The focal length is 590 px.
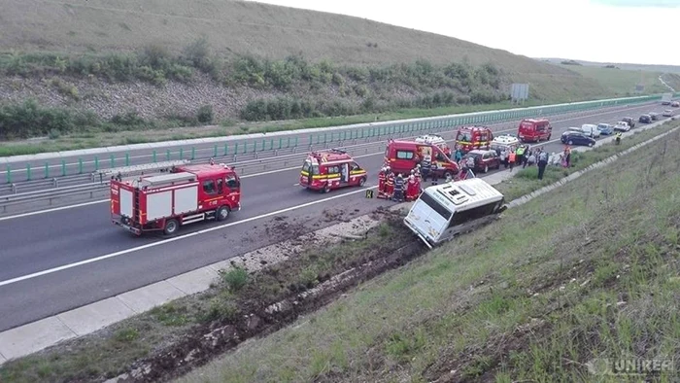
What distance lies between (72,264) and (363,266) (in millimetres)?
9002

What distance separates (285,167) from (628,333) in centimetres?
2898

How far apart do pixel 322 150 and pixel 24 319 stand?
1110 inches

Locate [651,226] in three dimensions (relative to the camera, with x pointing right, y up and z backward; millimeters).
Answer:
(5364, -611, -10141)

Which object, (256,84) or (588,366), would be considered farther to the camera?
(256,84)

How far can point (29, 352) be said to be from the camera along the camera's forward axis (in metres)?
12.6

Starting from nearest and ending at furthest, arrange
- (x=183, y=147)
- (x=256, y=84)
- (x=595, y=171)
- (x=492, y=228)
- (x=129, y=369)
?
(x=129, y=369), (x=492, y=228), (x=595, y=171), (x=183, y=147), (x=256, y=84)

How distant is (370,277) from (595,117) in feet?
225

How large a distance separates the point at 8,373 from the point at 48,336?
1.69 metres

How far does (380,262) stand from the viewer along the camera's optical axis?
20016mm

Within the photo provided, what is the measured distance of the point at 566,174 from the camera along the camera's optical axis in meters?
34.9

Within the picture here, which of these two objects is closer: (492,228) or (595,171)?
(492,228)

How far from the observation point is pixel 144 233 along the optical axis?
2081cm

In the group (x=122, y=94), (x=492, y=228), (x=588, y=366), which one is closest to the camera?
(x=588, y=366)

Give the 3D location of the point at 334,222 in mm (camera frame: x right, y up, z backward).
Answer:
(-216, -1236, -23781)

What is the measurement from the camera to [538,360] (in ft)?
21.5

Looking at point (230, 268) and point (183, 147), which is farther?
point (183, 147)

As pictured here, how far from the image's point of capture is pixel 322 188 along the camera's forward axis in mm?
28641

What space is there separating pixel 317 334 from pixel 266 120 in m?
48.6

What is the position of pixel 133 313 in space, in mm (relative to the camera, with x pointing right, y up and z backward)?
(-5163, -3049, -14719)

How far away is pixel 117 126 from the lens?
154 ft

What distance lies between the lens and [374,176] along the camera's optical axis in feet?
111

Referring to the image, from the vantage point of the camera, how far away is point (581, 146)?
4916 centimetres
